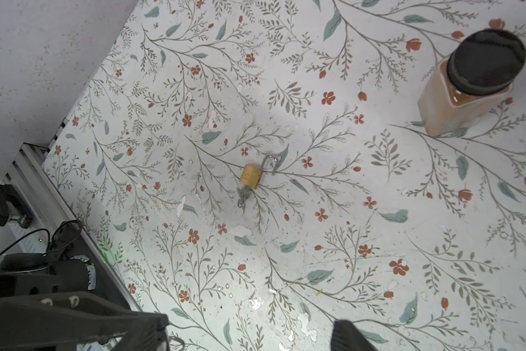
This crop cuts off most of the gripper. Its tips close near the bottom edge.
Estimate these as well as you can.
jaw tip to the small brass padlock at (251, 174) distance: 26.4cm.
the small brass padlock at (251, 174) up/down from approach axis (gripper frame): 6.4cm down.
